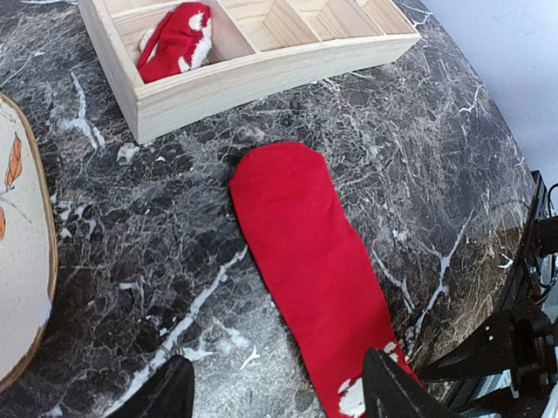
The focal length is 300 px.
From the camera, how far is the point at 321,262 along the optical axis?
198mm

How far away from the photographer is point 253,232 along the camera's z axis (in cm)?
19.0

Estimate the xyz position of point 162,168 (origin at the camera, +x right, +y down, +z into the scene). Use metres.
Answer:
(-0.069, -0.026, 0.180)

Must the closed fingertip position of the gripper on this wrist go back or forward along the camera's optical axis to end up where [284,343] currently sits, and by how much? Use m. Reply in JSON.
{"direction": "forward", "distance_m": 0.091}

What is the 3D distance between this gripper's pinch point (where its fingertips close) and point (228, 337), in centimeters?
8.7

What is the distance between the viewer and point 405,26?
0.895ft

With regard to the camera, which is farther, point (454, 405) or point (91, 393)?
point (454, 405)

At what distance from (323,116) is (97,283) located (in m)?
0.212

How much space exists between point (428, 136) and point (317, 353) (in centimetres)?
26.2

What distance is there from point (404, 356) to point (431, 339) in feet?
0.124

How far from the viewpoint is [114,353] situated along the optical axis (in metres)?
0.141

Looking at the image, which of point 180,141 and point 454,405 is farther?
point 454,405

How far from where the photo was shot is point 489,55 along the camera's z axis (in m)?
0.450

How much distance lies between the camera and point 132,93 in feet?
0.444

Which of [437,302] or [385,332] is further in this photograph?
[437,302]

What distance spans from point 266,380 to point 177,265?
0.304ft

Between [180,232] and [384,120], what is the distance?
0.220 m

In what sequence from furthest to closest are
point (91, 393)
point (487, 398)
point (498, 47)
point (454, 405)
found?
point (498, 47) > point (454, 405) > point (487, 398) > point (91, 393)

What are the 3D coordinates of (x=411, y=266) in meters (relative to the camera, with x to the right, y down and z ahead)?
(0.123, 0.050, 0.241)

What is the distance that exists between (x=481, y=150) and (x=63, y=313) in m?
0.503

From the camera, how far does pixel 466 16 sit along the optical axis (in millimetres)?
441

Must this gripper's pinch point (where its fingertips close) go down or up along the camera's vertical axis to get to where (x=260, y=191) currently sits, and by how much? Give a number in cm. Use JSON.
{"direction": "up", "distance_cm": 6.4}

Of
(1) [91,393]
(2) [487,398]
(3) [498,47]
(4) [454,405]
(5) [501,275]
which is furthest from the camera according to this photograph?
(3) [498,47]

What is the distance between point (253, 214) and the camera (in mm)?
193

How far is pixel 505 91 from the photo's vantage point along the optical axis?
461mm

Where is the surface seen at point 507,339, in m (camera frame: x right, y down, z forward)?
(0.161, 0.088, 0.146)

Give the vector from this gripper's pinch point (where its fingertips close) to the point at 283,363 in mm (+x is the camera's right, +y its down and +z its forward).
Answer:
(6, 48, 87)
